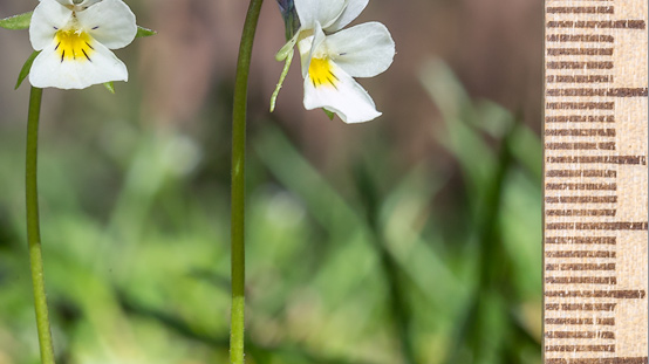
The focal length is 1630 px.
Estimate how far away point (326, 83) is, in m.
0.212
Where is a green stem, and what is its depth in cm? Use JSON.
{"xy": [239, 308], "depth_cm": 21.6}
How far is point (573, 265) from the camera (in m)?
0.229
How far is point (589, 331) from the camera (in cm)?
22.9
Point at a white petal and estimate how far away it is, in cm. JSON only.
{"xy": [76, 69], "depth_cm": 20.7}
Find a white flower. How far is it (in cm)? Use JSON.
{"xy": [336, 43], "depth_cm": 21.1}
